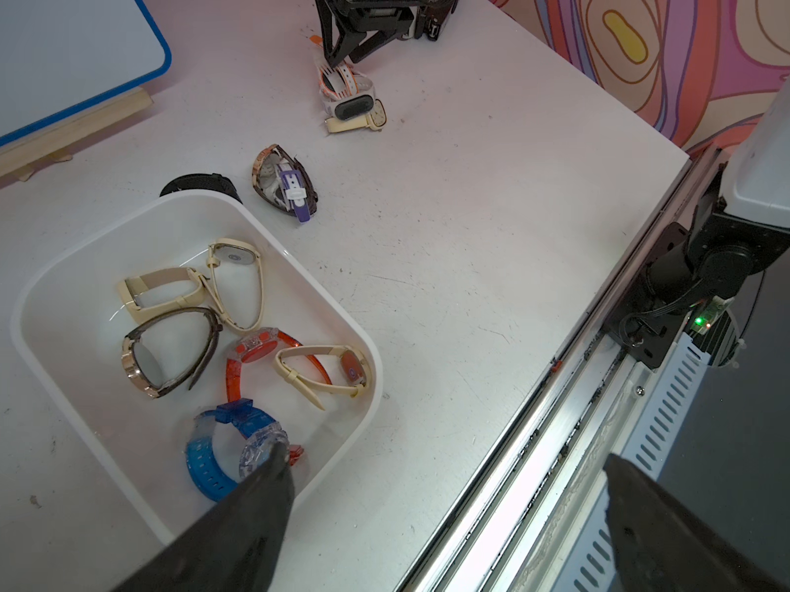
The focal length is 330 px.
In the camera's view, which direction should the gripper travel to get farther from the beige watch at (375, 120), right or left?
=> Right.
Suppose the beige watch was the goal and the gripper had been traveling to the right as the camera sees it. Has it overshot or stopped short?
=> Overshot.
